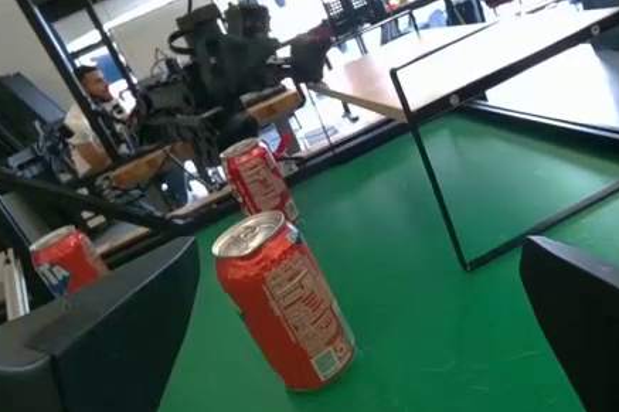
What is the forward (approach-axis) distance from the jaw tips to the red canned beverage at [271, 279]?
0.166 metres forward.

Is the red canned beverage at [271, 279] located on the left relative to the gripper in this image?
Yes.

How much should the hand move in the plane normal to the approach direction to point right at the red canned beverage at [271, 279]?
0.050 metres left and 0.108 metres down.

